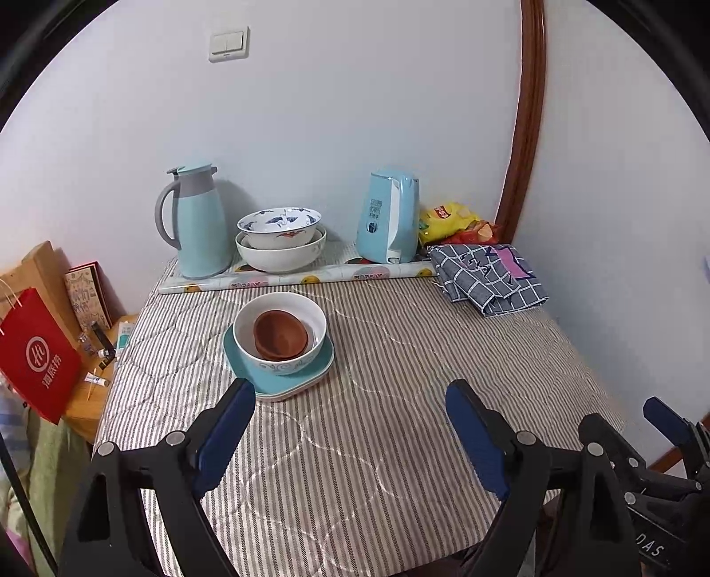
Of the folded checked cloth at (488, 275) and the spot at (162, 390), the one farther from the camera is the folded checked cloth at (488, 275).
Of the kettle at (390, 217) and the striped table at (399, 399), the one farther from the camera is the kettle.
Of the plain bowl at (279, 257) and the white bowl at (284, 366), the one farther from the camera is the plain bowl.
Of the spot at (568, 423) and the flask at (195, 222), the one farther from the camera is the flask at (195, 222).
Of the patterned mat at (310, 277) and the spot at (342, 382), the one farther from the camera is the patterned mat at (310, 277).
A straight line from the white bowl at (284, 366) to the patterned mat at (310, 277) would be 0.257 metres long.
